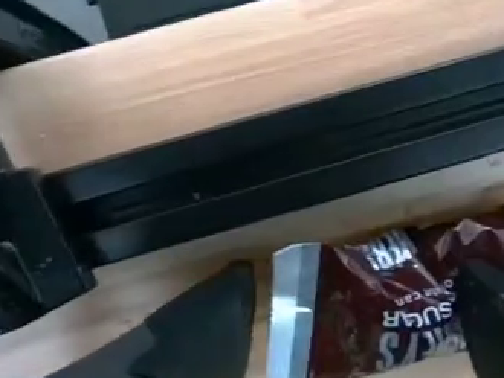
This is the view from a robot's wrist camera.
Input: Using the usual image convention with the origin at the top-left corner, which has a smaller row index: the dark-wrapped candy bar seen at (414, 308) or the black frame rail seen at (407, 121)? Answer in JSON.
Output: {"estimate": "the black frame rail"}
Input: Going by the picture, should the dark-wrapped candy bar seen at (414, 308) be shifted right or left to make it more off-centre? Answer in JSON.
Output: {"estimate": "right"}
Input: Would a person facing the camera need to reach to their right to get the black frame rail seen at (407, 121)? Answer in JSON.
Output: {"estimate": "no"}
